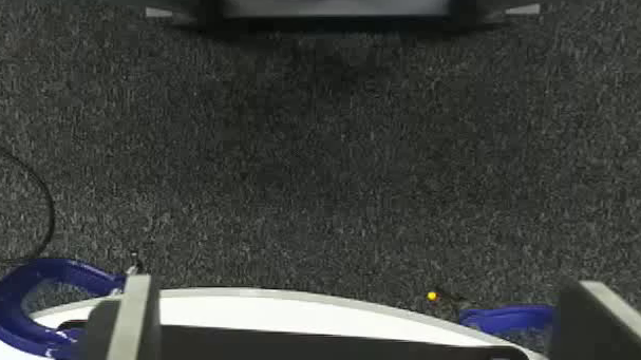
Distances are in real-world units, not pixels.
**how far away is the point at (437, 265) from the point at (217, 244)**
Around 15.6 inches, point to point.

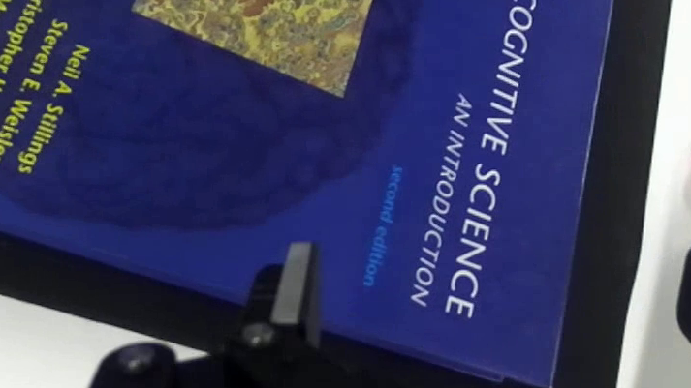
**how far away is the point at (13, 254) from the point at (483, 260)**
Around 6.3 inches, point to point.

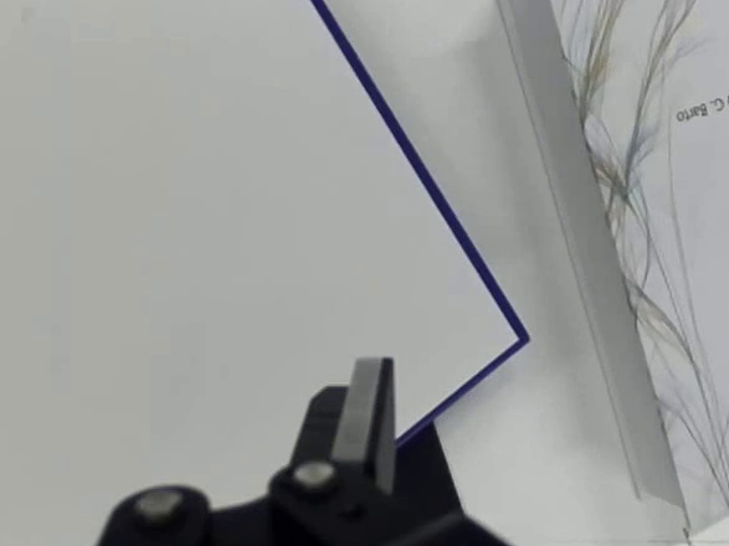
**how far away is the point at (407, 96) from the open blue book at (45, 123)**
Around 5.0 inches, point to point.

